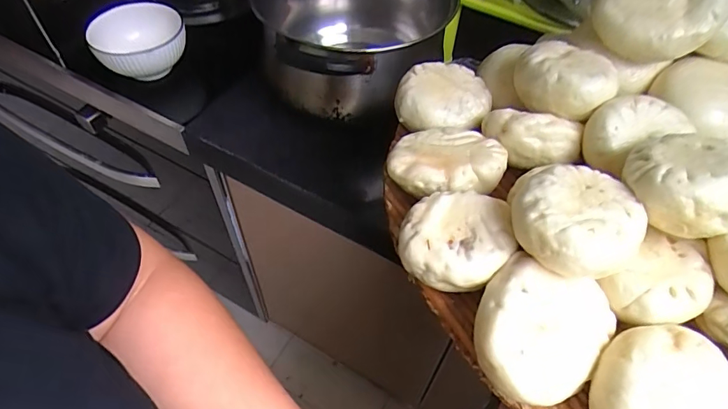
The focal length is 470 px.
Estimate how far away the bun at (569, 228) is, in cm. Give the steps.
Opposite edges: (510, 218), (648, 218)
Real size ≈ 9.2 cm
Size in the image = 648 - 510 = 138 px
Distance = focal length · real size / size in the image = 470 · 9.2 / 138 = 31.3 cm
